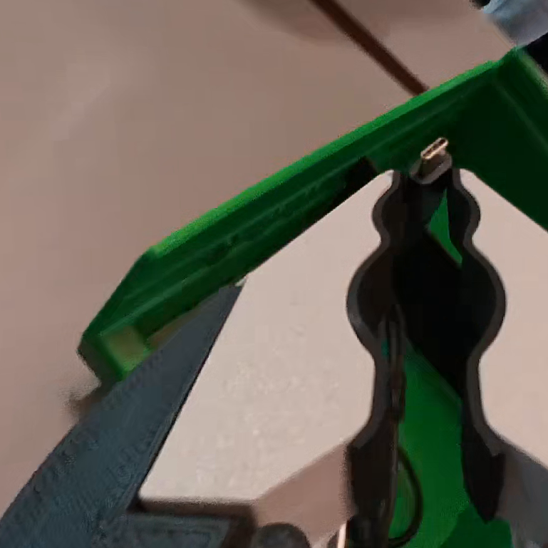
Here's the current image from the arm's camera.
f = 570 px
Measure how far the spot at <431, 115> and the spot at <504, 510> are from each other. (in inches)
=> around 10.9 inches
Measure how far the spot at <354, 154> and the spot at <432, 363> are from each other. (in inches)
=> around 5.8 inches
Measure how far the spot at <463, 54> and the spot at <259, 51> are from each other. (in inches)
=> around 8.2 inches
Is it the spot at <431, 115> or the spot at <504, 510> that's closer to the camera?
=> the spot at <504, 510>
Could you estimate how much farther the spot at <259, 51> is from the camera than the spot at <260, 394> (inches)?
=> around 12.1 inches
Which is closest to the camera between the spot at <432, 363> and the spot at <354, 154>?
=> the spot at <354, 154>
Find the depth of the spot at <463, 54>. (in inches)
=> around 19.0 inches
